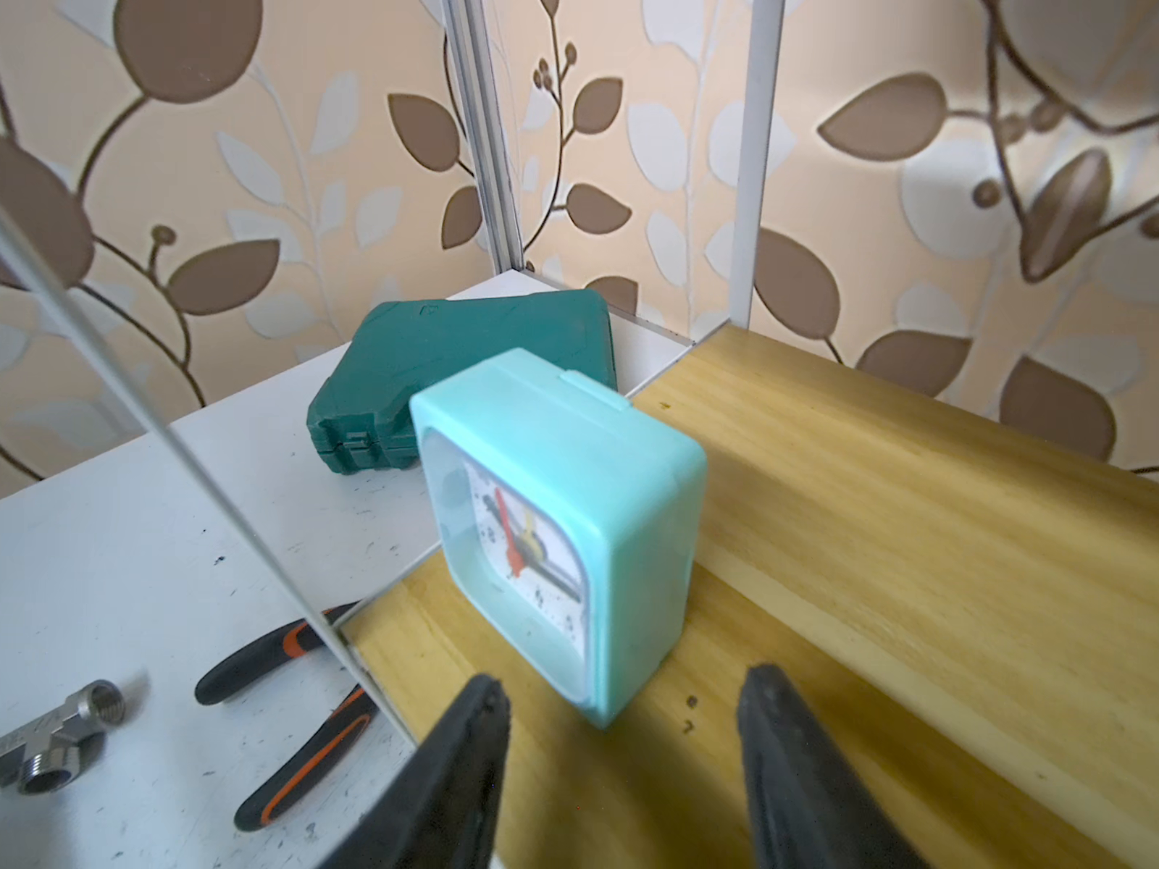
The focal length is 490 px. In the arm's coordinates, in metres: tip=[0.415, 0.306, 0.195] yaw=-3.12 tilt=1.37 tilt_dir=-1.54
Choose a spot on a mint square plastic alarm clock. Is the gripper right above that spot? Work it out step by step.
Mint square plastic alarm clock: at (587, 512)
Where the gripper would land: (622, 756)
Gap right in the picture ≈ -0.005 m
Gap up in the picture ≈ 0.014 m
Picture right, in the arm's axes = (cos(yaw), sin(yaw)) = (cos(-3.12), sin(-3.12)) = (-1.000, -0.022)
Picture up, in the arm's axes = (-sin(yaw), cos(yaw)) = (0.022, -1.000)
Move = gap right × picture right + gap up × picture up = -0.005 × (-1.000, -0.022) + 0.014 × (0.022, -1.000) = (0.005, -0.014) m
New position = tip + move = (0.415, 0.306) + (0.005, -0.014) = (0.420, 0.292) m
Distance to move = √(0.005² + (-0.014)²) = 0.015 m
Lined up (within 0.02 m)? 0.015 < 0.02, so yes
